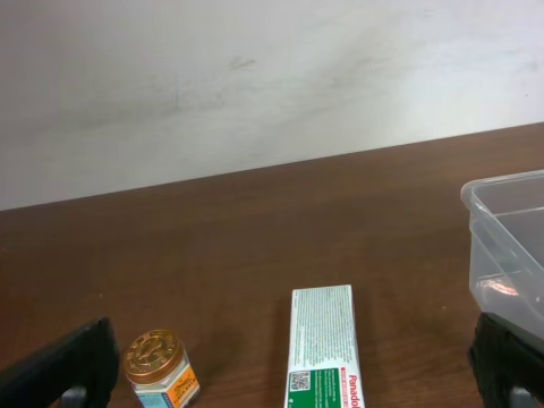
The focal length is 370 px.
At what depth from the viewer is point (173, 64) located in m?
0.560

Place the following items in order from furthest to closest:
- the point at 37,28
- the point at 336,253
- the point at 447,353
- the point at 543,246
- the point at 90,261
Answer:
the point at 37,28 > the point at 90,261 > the point at 336,253 > the point at 543,246 > the point at 447,353

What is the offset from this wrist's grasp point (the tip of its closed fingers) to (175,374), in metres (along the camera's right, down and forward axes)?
(-0.071, 0.081, 0.156)

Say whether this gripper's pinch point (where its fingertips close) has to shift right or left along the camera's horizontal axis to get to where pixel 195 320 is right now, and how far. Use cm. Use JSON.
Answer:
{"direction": "left", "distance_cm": 7.7}

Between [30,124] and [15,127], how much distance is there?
0.025m

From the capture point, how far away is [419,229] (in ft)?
1.322

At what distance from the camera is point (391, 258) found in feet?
1.214

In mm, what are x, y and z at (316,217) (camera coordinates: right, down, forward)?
(58, 17, 466)

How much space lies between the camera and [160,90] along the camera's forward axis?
0.578 m

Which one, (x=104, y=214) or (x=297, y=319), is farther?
(x=104, y=214)

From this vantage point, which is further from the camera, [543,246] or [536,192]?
[543,246]

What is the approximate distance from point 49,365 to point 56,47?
23.84 inches

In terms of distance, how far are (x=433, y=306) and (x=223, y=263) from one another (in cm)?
22.2

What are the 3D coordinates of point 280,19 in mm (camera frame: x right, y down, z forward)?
(13, -265, 529)

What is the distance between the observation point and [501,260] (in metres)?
0.222

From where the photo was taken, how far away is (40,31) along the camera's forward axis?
0.541 m

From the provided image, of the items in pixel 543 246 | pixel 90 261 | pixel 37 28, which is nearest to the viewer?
pixel 543 246

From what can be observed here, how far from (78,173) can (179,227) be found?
25.9 centimetres

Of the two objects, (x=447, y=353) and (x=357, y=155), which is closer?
(x=447, y=353)

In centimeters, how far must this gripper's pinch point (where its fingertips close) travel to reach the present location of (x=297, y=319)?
20.4

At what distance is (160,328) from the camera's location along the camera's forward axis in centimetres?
34.9

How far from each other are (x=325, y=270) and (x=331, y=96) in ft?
1.040

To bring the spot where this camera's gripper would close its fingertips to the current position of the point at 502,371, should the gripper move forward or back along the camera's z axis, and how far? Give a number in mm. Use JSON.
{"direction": "back", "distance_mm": 17}

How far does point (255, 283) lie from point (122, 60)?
1.313ft

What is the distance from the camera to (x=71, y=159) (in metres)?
0.634

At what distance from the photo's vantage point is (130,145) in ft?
2.041

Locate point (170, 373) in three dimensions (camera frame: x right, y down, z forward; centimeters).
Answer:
(-6.7, 11.3, 24.8)
